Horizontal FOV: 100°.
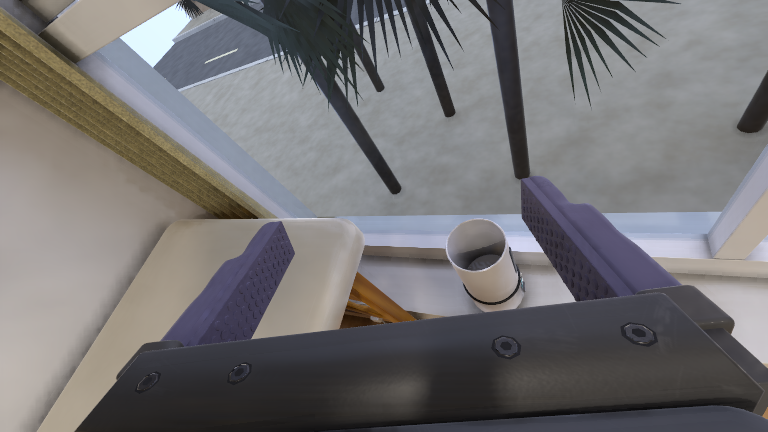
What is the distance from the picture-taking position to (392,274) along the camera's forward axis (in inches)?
44.45

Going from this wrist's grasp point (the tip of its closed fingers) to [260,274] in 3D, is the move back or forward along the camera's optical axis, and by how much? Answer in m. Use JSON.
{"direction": "back", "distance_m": 0.022}

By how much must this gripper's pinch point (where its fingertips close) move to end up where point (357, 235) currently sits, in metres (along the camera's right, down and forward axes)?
(-0.061, 0.039, 0.510)

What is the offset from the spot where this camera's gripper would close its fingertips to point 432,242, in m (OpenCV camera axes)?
(0.148, 0.083, 0.876)

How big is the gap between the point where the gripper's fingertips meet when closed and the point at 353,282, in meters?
0.581

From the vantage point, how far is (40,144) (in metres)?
0.774

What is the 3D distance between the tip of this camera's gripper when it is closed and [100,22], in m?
0.720

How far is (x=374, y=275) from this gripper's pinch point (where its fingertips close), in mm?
1030

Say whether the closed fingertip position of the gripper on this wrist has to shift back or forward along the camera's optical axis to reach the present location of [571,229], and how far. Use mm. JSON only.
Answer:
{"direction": "back", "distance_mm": 52}

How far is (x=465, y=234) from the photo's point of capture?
2.636 ft

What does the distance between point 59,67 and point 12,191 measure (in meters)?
0.347

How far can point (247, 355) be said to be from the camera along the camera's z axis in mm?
67

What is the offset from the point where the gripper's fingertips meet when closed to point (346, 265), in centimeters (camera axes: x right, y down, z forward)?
(-8.0, 9.5, 47.4)

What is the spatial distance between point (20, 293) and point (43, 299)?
0.044 metres

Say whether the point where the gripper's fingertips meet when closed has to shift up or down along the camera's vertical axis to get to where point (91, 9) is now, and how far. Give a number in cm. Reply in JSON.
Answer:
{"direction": "up", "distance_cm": 34.4}

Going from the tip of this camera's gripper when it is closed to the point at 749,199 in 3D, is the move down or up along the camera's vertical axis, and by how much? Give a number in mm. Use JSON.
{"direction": "up", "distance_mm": 30}

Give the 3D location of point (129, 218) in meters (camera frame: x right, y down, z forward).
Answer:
(-0.734, 0.007, 0.931)

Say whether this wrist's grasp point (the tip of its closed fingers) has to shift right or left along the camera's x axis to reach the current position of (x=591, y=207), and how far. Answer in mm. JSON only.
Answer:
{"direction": "right", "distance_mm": 63}

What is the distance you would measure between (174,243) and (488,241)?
0.866 metres

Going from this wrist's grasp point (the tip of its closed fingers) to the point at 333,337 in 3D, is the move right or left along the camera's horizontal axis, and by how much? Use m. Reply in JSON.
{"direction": "left", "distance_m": 0.017}
